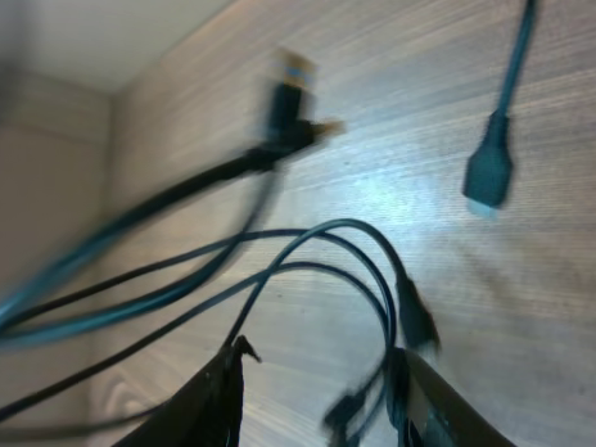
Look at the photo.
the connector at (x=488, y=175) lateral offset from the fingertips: right by 11.8 cm
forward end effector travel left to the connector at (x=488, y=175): 21.0 cm
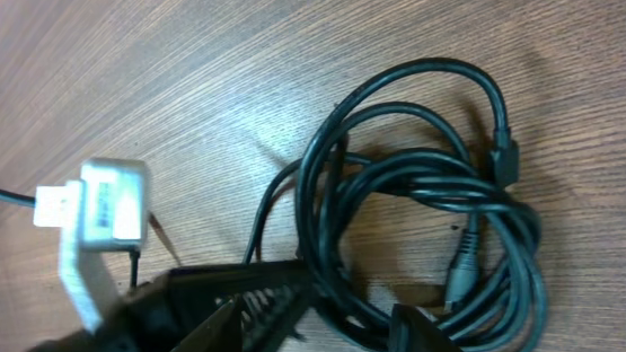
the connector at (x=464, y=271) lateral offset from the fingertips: right by 7.1 cm
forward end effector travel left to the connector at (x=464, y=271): 7.8 cm
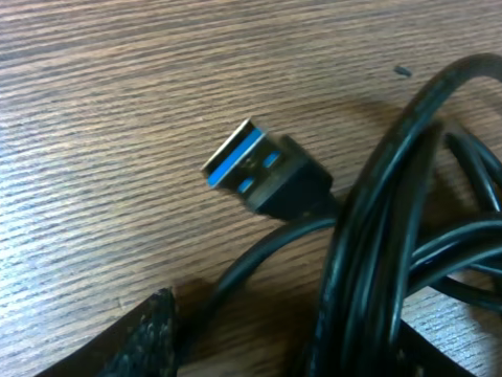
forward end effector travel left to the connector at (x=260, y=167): 1.7 cm
